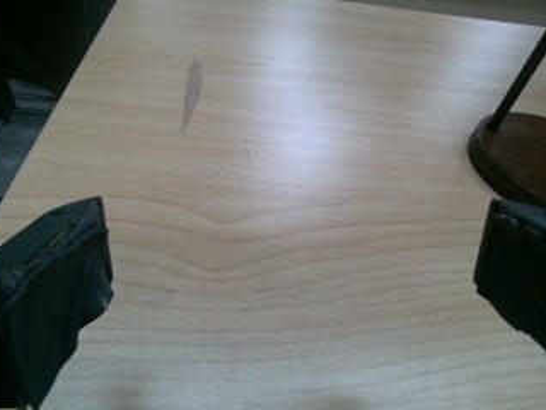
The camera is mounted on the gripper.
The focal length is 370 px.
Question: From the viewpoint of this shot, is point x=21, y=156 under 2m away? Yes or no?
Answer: yes

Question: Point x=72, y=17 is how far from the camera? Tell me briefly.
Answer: Maybe 1.065m.

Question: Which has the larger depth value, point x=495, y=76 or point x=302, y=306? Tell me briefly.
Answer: Farther: point x=495, y=76

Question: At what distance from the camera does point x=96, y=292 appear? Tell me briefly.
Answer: Roughly 0.080m from the viewpoint.

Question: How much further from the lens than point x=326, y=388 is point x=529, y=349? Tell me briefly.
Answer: Approximately 0.024m.

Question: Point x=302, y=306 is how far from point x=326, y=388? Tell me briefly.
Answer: 0.029m or so.

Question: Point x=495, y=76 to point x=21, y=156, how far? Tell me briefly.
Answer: The distance is about 1.247m.

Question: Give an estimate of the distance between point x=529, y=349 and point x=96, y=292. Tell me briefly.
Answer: Straight line: 0.153m.

